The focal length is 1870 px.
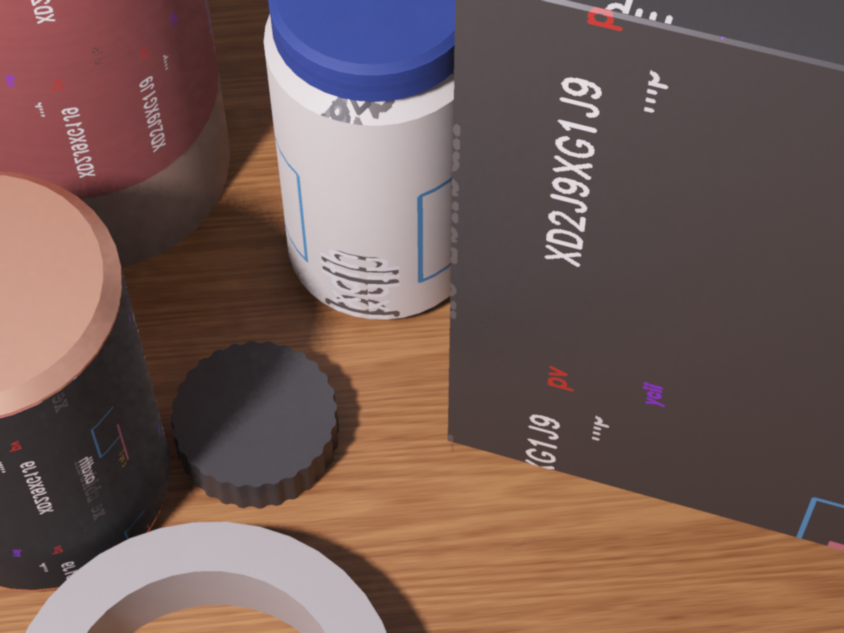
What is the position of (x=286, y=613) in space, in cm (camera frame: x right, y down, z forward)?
(-3.8, 8.4, 52.5)

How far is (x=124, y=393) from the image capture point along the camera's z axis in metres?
0.484

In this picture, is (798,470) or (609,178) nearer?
(609,178)

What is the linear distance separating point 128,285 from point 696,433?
0.628 ft

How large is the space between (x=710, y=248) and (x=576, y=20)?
78mm

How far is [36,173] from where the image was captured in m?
0.550

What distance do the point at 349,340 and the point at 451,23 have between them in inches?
5.12

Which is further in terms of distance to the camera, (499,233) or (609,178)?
(499,233)

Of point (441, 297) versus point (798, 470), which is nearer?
point (798, 470)

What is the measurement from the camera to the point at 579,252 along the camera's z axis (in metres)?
0.457

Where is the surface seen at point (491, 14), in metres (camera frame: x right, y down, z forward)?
(0.015, -0.064, 0.393)

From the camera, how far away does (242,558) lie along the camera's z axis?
1.695 ft

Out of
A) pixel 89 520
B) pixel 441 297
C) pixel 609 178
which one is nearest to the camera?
pixel 609 178

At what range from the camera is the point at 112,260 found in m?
0.469

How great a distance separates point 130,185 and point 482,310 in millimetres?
131

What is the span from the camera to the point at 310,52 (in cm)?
48.3

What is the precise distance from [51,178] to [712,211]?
8.53 inches

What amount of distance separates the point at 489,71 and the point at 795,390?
0.425 feet

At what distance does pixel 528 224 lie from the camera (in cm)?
45.3

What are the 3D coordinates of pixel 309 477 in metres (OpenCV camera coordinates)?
(-0.033, 0.047, 0.548)

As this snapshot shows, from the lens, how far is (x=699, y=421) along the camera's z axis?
0.507m

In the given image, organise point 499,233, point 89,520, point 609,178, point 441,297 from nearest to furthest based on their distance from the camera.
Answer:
point 609,178 → point 499,233 → point 89,520 → point 441,297

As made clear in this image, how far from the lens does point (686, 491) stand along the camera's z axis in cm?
54.2
